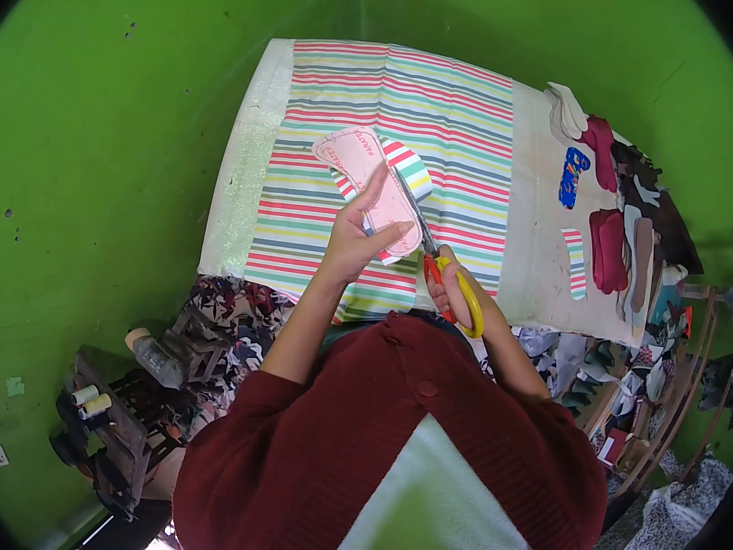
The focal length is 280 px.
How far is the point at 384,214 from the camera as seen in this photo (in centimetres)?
31.2

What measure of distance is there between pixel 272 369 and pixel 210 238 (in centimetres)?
33.5

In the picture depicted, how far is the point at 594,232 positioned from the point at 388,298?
0.529 metres

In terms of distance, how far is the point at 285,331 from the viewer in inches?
12.87

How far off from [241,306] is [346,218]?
1.044m

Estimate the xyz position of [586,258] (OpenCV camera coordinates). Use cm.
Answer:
(52.2, -3.6, 51.8)

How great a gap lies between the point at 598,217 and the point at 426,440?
0.671 metres

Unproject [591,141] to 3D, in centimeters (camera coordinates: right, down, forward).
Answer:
(58.6, -34.0, 49.3)

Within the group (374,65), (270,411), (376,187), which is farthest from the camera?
(374,65)

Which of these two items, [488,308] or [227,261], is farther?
[227,261]

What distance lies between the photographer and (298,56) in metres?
0.504

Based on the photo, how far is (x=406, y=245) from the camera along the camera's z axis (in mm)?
312

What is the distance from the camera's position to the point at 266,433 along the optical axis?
20.1 centimetres

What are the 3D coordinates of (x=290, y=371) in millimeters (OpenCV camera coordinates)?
(-92, 118, 322)

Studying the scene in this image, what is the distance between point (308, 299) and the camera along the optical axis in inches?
12.40

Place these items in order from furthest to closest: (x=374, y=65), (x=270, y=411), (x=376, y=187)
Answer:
1. (x=374, y=65)
2. (x=376, y=187)
3. (x=270, y=411)

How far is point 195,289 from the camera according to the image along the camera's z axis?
4.009ft

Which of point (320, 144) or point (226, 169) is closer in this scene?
point (320, 144)

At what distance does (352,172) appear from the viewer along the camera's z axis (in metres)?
0.306

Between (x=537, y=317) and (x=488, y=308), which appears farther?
(x=537, y=317)

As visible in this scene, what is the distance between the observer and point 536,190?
0.521 m

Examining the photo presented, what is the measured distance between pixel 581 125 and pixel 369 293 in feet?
2.236

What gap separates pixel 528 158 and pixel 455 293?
1.511ft
